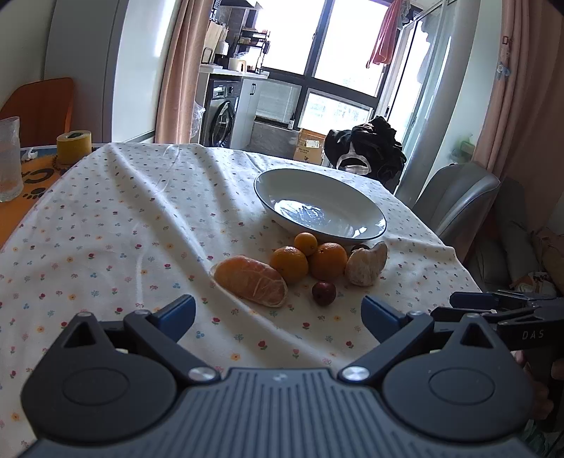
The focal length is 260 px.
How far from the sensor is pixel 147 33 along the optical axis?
71.8 centimetres

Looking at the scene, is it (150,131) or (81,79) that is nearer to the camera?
(81,79)

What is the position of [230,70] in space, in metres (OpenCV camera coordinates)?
(-0.344, -1.172, 1.583)

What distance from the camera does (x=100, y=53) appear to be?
62.2 cm

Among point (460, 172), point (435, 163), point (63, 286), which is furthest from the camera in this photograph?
point (435, 163)

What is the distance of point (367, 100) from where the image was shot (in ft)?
8.038

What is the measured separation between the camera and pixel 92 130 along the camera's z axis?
78.6 centimetres

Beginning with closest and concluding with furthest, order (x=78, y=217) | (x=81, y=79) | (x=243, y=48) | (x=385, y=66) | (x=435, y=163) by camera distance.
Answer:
(x=78, y=217), (x=81, y=79), (x=435, y=163), (x=385, y=66), (x=243, y=48)

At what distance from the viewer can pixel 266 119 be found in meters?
2.791

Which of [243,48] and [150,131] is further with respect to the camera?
[243,48]

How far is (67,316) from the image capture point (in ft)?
0.541

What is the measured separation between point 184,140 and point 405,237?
1.247 m

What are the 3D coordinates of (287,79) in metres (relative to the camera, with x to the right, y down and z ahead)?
(0.089, -1.705, 2.519)

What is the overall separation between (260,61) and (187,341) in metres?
2.921

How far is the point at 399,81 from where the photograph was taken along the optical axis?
5.995ft

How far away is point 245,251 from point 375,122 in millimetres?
1270

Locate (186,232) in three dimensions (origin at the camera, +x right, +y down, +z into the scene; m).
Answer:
(-0.107, -0.003, 0.290)

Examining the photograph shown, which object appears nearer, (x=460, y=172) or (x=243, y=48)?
(x=460, y=172)

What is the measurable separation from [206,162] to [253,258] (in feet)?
0.895

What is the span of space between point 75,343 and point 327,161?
1.439 meters

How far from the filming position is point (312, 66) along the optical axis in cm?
237.8

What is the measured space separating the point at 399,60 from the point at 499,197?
5.186 ft

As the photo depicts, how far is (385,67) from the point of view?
6.964ft
